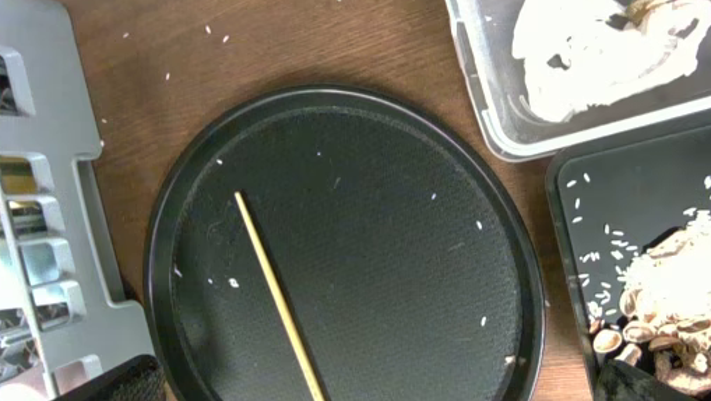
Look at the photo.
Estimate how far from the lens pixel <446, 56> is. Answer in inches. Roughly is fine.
About 14 inches.
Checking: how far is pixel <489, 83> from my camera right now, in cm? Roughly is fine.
33 centimetres from the camera.
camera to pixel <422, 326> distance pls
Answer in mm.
Its depth is about 360 millimetres.
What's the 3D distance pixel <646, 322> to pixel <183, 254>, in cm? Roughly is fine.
Just about 39 centimetres.
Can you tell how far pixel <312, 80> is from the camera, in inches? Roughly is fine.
Pixel <312, 80> sits about 15 inches away.
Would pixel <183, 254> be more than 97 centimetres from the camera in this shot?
No
